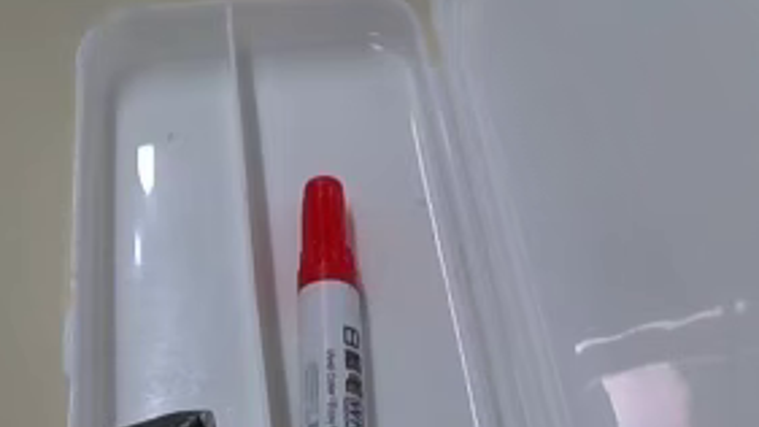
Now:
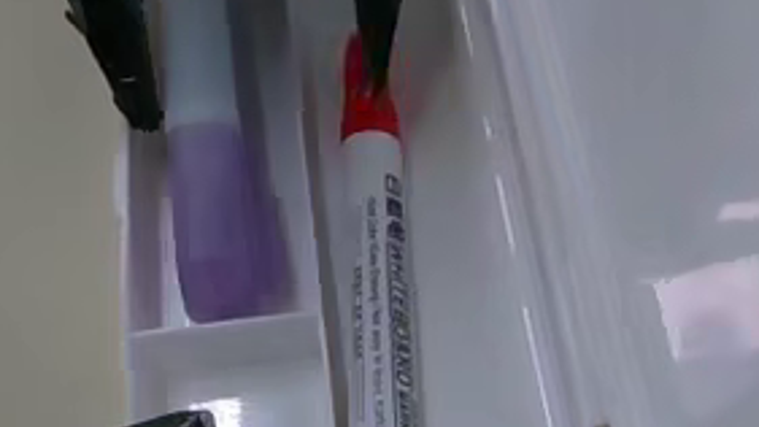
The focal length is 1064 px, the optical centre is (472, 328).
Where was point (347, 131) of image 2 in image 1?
[304, 280]
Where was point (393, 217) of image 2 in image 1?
[351, 371]
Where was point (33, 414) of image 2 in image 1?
out of view
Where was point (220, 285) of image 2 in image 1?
out of view
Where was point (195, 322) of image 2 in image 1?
out of view
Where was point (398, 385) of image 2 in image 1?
out of view
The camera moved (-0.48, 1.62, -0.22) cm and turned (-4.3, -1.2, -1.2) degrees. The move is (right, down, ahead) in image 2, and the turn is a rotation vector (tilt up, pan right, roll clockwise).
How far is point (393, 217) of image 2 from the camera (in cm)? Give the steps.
Match in image 1: (351, 371)
Lens distortion: small
Without the rotation = (351, 371) rotated by (4.3, 1.2, 1.2) degrees = (374, 289)
Shift in y = 289 - 217 = 72 px
Pixels from centre = 289 - 328 = -39 px
Depth = (focal length * move down - pixels from centre * move ahead) / shift = (1064 * 1.62 - (-39) * (-0.22)) / 72 = (1723.68 - 8.58) / 72 = 1715.1 / 72 = 23.8 cm
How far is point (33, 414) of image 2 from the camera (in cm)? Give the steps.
Match in image 1: out of view, so can't triangulate
Estimated depth ≈ 21.6 cm
